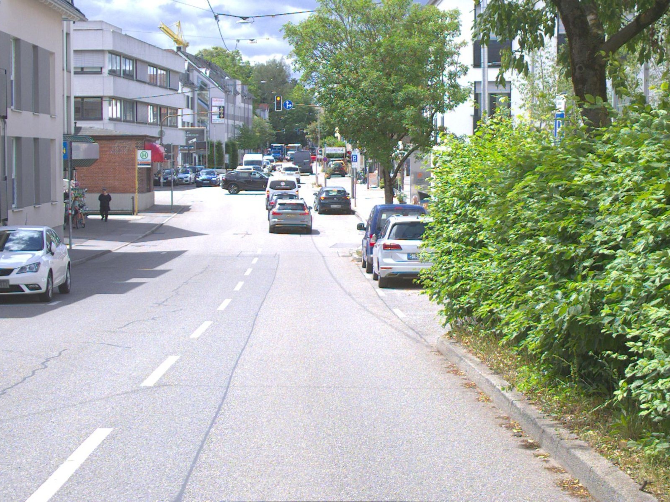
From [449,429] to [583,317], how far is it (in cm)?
196

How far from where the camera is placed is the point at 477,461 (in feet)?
29.9

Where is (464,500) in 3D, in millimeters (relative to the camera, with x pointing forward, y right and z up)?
(7908, 712, -1363)

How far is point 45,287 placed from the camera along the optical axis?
26428 mm

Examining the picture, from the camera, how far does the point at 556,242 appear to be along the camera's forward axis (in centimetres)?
1010

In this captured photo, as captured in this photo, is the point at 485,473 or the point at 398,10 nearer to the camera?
the point at 485,473

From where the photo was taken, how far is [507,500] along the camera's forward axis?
25.8ft

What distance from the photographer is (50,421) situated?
10.6m

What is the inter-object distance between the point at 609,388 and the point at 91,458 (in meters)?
3.77

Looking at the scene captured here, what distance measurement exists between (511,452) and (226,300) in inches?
676

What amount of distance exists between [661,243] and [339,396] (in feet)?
19.5

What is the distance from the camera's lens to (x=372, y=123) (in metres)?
42.6

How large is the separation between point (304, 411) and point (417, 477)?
299 centimetres

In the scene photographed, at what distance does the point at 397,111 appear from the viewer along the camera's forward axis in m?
42.5

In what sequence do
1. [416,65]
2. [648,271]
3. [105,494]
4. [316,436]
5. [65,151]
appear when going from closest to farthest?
1. [648,271]
2. [105,494]
3. [316,436]
4. [416,65]
5. [65,151]

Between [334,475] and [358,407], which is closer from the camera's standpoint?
[334,475]

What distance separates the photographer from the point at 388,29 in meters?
45.3

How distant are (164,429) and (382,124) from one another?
33.6 meters

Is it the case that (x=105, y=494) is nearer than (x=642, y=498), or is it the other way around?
(x=642, y=498)

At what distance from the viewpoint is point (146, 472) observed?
28.2 ft

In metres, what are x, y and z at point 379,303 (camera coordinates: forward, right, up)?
(26.37, 0.82, -0.97)

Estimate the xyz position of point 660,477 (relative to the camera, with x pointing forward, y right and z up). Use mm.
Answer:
(7519, 1705, -1178)

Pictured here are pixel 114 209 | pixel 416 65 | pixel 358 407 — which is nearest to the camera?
pixel 358 407
